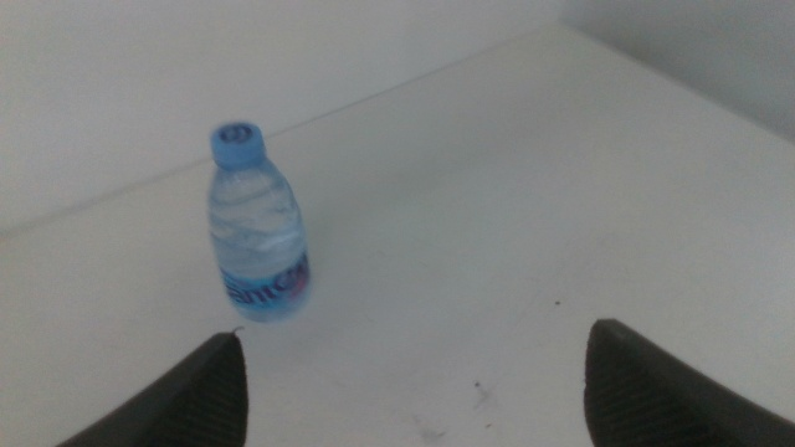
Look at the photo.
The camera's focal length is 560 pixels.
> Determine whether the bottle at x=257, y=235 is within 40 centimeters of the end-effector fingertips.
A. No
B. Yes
B. Yes
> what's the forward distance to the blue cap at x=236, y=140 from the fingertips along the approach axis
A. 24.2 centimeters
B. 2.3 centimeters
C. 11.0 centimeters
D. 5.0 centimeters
A. 24.2 centimeters
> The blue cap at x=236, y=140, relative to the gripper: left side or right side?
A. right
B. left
B. left
